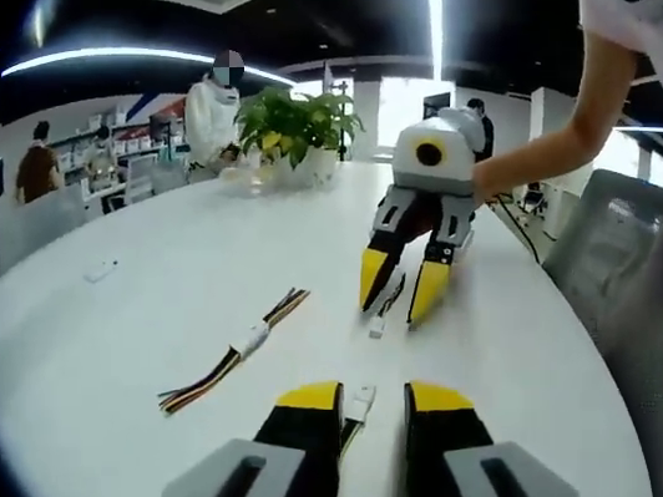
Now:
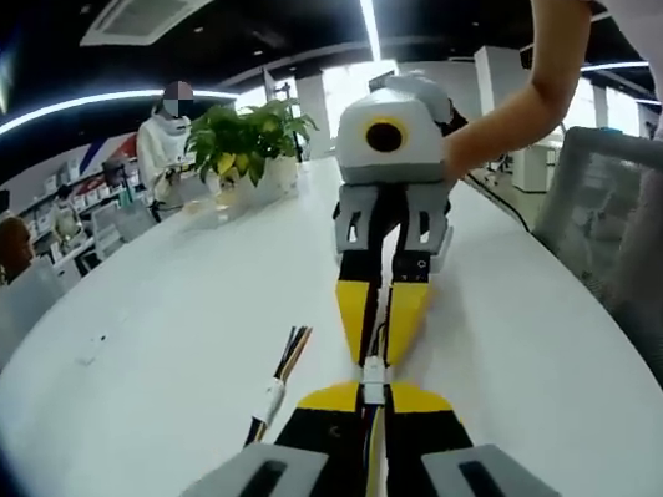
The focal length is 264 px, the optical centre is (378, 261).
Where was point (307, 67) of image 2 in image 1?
[368, 72]
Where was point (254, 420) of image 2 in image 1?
[231, 349]
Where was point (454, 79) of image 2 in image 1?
[508, 114]
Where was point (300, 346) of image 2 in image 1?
[295, 303]
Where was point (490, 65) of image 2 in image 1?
[545, 107]
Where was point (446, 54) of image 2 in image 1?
[505, 88]
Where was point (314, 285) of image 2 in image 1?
[324, 261]
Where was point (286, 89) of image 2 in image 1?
[342, 87]
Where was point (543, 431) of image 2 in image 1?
[502, 434]
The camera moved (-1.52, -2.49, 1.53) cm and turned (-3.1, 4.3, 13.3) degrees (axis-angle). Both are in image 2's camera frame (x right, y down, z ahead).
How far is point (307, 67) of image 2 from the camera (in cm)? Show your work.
Match in image 1: (368, 72)
Lens distortion: too large to triangulate
Estimated depth ≈ 432.3 cm
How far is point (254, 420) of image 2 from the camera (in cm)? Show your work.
Match in image 1: (231, 349)
Lens distortion: too large to triangulate
Estimated depth ≈ 12.8 cm
